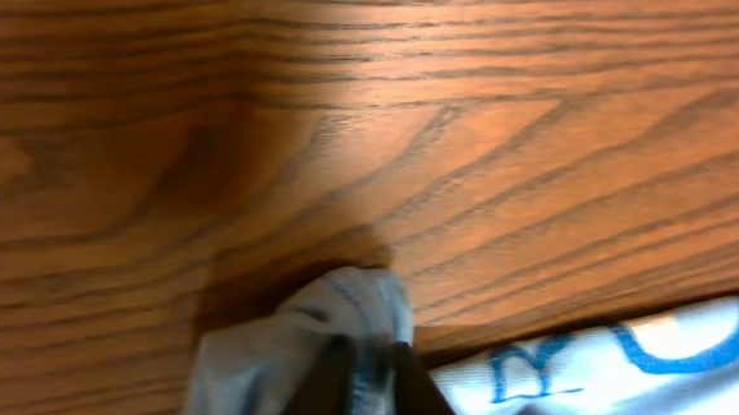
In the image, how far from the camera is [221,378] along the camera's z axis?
4.41 inches

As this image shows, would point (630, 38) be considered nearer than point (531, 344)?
Yes

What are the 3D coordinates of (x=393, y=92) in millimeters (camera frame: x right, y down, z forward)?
(6, -29, 104)

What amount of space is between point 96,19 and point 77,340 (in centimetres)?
8.1

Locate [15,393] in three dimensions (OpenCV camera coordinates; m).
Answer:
(-0.096, 0.051, 0.113)

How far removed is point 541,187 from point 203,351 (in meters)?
0.107

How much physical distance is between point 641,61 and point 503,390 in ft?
0.346

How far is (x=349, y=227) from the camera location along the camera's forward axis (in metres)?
0.113

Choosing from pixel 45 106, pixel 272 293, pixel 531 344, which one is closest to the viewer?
pixel 45 106

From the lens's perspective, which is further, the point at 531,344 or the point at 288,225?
the point at 531,344

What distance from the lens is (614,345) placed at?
5.42 inches

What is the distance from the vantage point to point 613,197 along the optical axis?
0.125 metres

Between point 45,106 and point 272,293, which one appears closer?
point 45,106

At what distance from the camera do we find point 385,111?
105 mm

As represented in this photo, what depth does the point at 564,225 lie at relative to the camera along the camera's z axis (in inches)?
4.92

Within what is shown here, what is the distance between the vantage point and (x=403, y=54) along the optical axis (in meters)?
0.101

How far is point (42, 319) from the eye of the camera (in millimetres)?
107

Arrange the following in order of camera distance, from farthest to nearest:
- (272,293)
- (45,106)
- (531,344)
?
(531,344) > (272,293) > (45,106)

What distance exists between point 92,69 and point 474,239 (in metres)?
0.104

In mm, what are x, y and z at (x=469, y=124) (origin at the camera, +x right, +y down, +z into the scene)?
(27, -22, 110)

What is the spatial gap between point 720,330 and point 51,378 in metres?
0.214

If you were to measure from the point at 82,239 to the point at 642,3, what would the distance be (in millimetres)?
155

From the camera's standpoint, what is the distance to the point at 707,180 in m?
0.128
